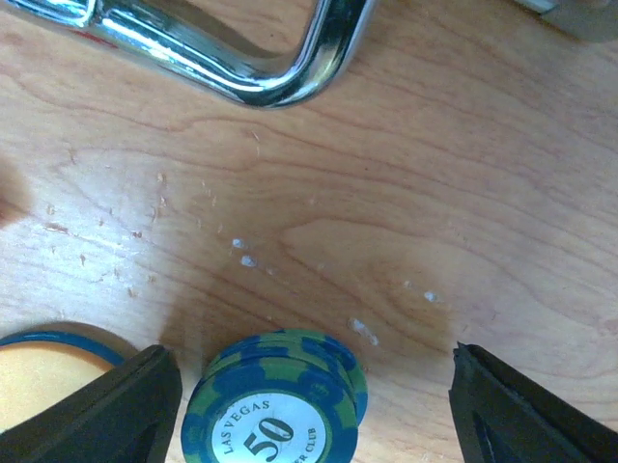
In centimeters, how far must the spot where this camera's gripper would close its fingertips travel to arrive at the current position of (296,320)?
1.2

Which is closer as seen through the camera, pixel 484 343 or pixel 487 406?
pixel 487 406

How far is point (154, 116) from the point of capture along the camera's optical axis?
0.267 ft

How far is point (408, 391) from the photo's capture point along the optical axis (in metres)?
0.104

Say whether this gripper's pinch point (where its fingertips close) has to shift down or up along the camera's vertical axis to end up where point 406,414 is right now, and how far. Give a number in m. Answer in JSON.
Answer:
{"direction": "down", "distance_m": 0.018}

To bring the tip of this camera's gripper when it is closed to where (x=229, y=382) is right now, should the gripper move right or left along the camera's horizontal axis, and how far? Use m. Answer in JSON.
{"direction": "left", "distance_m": 0.018}

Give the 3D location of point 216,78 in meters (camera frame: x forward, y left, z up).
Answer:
(0.072, 0.018, 0.029)

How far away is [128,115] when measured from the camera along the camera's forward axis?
0.081m

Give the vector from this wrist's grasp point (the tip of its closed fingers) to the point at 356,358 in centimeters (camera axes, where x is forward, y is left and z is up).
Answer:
(0.5, -1.2, 0.0)

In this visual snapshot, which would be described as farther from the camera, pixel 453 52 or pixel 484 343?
pixel 484 343

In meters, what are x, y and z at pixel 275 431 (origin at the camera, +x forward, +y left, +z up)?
(0.084, 0.008, -0.045)

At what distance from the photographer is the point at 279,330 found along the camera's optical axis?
3.79 inches

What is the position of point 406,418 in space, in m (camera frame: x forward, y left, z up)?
(0.107, -0.027, -0.053)

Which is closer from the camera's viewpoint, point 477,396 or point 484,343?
point 477,396

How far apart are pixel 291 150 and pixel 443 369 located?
0.235 ft

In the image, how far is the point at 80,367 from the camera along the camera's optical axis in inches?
3.47

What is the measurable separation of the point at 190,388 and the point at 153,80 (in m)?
0.075

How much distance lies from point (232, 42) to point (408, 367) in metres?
0.091

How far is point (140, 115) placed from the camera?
3.19 inches

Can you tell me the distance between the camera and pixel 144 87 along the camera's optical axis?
80 mm

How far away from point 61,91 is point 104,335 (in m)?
0.058

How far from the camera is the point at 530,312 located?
0.100m

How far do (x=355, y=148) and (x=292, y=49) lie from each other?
25 millimetres

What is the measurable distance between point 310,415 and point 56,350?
61mm

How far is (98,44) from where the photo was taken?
7.6cm
